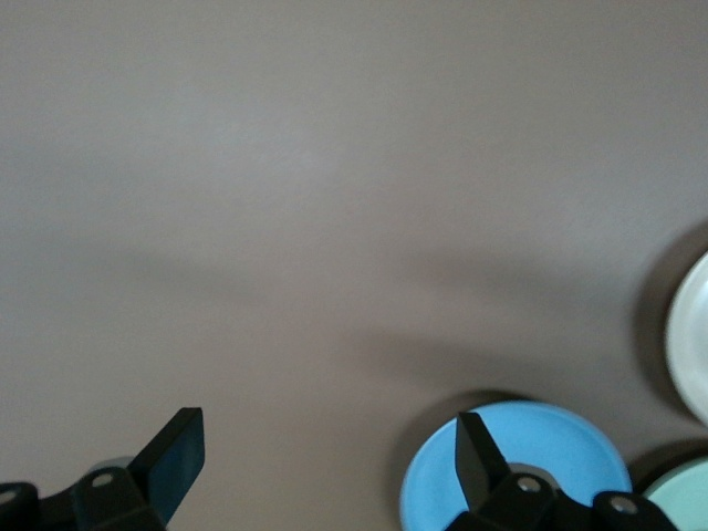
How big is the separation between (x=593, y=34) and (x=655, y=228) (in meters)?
0.17

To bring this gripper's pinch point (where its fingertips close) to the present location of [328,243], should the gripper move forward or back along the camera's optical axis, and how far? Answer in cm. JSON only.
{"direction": "forward", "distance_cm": 21.4}

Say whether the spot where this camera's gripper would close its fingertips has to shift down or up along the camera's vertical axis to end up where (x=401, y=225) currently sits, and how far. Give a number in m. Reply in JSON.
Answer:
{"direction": "up", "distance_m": 0.101}

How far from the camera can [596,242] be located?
0.36 meters

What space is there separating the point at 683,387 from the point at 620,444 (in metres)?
0.07

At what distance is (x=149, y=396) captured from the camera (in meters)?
0.41

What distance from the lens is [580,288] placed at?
36.7 centimetres

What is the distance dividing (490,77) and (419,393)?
0.28m

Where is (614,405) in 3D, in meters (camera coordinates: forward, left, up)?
(0.378, -0.229, -0.120)

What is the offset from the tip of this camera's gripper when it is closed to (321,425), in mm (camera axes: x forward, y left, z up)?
(238, 24, -83)

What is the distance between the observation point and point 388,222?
1.221 feet

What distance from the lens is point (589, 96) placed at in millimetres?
347

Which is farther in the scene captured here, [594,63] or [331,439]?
[331,439]

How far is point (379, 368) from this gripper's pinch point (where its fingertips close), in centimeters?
23.0

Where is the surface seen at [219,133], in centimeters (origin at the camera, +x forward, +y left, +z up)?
(37.2, 12.0, 11.9)

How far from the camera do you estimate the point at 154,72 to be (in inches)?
14.53

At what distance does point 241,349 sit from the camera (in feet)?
1.30

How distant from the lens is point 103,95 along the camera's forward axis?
1.231 ft

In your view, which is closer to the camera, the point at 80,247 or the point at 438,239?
the point at 438,239

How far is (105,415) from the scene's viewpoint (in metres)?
0.42

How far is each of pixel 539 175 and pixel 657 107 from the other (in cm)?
10.5

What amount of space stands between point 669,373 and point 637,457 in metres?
0.09

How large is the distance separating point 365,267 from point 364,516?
242 mm

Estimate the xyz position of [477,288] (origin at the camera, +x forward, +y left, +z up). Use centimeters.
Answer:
(37.4, -10.5, -1.6)
